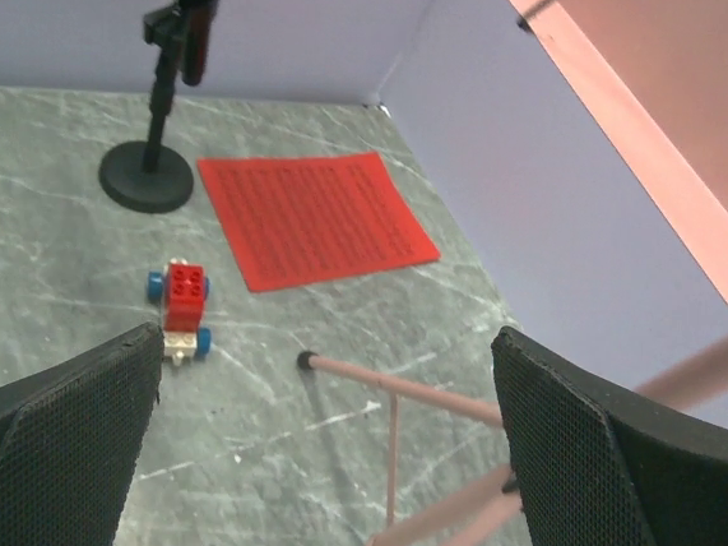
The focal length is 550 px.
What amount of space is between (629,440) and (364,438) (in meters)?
0.53

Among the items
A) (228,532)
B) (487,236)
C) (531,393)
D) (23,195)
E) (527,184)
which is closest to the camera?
(531,393)

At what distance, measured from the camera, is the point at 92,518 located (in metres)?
0.11

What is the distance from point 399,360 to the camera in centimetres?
66.4

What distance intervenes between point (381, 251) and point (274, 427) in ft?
0.99

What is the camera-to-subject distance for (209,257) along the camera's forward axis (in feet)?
2.08

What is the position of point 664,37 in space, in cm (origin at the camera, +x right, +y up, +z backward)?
(12.1, 9.5, -22.5)

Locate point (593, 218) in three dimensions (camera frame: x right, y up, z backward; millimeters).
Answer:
(286, 68, -698)

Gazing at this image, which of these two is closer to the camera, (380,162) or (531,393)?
(531,393)

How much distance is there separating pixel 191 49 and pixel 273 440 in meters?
0.41

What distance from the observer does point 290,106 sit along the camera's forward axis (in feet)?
2.86

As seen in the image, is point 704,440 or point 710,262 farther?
point 710,262

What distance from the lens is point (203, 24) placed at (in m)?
0.54

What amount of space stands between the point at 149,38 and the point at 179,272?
0.717ft

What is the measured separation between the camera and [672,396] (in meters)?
0.26

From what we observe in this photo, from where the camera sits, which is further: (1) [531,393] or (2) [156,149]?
(2) [156,149]

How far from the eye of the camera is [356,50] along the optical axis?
2.969 feet

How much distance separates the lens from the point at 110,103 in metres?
0.71

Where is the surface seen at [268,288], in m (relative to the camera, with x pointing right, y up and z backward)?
(-0.112, -0.018, -0.643)

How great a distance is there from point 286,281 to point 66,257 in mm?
238

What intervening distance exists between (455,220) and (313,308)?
0.33 meters

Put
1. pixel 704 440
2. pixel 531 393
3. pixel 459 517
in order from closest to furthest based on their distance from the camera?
pixel 704 440 → pixel 531 393 → pixel 459 517

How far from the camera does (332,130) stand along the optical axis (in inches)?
34.70
